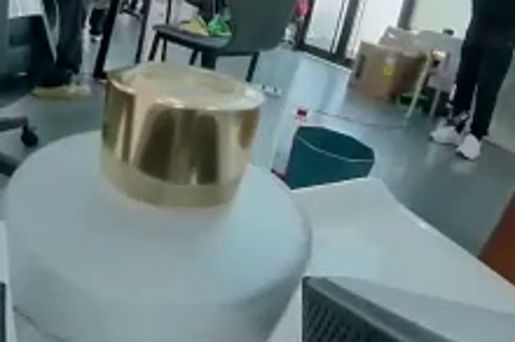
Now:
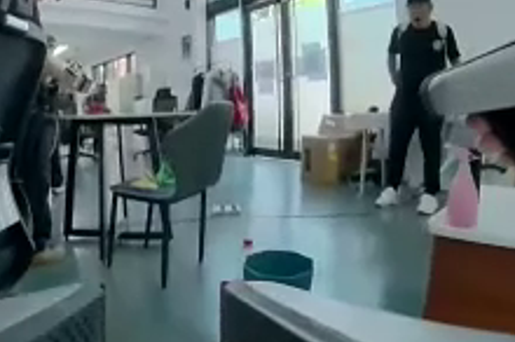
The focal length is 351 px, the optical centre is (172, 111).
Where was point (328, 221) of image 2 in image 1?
[369, 131]
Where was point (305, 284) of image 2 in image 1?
[364, 174]
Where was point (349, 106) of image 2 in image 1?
[419, 24]
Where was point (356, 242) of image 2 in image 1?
[391, 162]
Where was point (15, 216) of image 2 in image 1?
[36, 7]
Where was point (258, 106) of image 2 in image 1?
[320, 1]
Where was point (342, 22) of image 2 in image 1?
out of view
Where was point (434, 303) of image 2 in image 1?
[498, 244]
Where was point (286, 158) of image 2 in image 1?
[336, 62]
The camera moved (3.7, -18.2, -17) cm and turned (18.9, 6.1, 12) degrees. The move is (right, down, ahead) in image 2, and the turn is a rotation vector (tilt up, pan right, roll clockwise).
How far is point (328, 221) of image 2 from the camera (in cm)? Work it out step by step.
In image 1: (369, 131)
Lens distortion: too large to triangulate
Depth: about 223.6 cm
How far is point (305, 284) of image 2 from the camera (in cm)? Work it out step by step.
In image 1: (364, 174)
Lens distortion: too large to triangulate
Depth: about 94.1 cm
